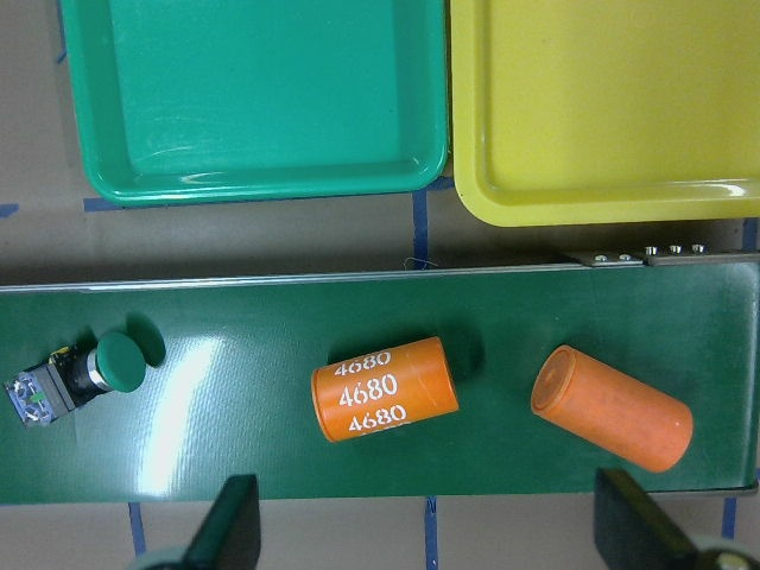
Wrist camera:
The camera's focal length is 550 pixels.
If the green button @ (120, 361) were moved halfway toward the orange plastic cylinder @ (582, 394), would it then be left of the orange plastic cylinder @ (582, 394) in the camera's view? Yes.
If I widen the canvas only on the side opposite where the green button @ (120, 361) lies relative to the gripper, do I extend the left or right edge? Right.
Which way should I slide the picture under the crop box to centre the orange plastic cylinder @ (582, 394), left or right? Left.
